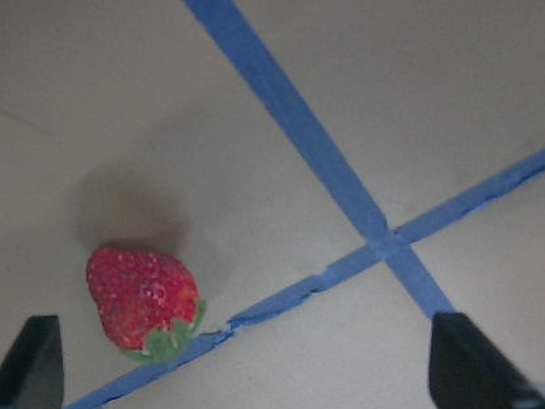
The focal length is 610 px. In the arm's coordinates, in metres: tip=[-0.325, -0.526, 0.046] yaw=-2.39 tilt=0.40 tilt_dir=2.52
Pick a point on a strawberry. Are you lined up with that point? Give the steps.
Strawberry: at (146, 294)
Where the gripper would land: (226, 227)
Error right in the image: about -0.026 m
Error up in the image: about -0.004 m
Image right, in the arm's axes = (cos(yaw), sin(yaw)) = (cos(-2.39), sin(-2.39)) = (-0.731, -0.683)
Image up, in the arm's axes = (-sin(yaw), cos(yaw)) = (0.683, -0.731)
Move = error right * image right + error up * image up = -0.026 * (-0.731, -0.683) + (-0.004) * (0.683, -0.731) = (0.016, 0.021) m
Goal = tip + move = (-0.325, -0.526) + (0.016, 0.021) = (-0.309, -0.505) m
Distance to move = sqrt(0.016^2 + 0.021^2) = 0.026 m
Lined up (within 0.02 m)? 0.026 >= 0.02, so no
